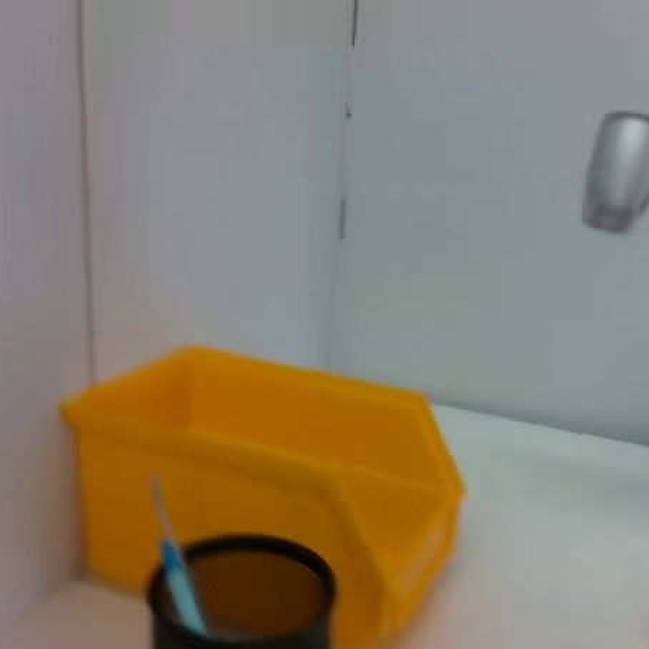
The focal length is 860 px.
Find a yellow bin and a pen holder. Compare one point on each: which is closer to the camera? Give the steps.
Yellow bin: pixel (362, 437), depth ≈ 58.2 cm
Pen holder: pixel (264, 587), depth ≈ 41.4 cm
Compare the depths: 41.4 < 58.2
Answer: pen holder
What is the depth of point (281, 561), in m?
0.410
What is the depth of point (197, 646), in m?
0.342
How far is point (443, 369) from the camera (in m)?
0.897
